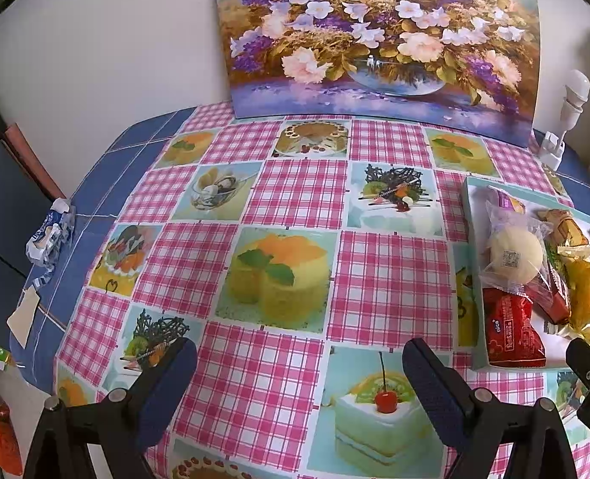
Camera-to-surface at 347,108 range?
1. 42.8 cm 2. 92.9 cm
1
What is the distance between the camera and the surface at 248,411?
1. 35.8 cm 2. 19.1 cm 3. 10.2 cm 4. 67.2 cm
2
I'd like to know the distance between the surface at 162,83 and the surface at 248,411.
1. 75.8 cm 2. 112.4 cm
1
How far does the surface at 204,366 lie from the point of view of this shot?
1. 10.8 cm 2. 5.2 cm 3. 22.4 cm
3
